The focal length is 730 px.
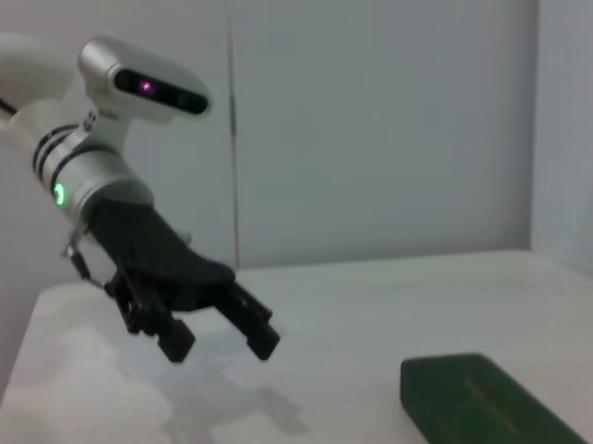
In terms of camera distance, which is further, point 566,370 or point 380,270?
point 380,270

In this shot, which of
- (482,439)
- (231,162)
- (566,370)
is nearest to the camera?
(482,439)

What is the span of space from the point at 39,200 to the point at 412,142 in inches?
17.08

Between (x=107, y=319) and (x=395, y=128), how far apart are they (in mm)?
414

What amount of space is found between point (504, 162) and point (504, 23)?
174 millimetres

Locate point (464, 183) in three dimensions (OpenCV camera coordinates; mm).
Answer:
(214, -50, 937)

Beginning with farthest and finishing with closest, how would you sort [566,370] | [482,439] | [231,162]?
1. [231,162]
2. [566,370]
3. [482,439]

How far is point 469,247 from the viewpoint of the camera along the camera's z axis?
95.7 cm

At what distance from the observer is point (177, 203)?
0.81m

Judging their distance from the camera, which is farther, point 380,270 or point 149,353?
point 380,270

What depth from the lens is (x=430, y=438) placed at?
18.49 inches

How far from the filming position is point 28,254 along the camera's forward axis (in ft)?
2.52

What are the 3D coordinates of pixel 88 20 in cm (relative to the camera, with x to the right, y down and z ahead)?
(-21.0, -20.5, 74.7)

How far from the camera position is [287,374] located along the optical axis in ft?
1.86

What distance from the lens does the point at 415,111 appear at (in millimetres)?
890

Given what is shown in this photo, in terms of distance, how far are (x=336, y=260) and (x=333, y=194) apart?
3.28 inches

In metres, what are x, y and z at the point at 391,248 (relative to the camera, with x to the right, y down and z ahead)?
(0.119, 0.034, 0.920)

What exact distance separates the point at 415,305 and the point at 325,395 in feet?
0.72

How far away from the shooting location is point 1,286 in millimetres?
769

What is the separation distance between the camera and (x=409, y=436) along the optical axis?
48.3cm

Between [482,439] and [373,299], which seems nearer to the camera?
[482,439]

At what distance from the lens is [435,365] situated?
52.2cm

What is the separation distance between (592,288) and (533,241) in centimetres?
15.2
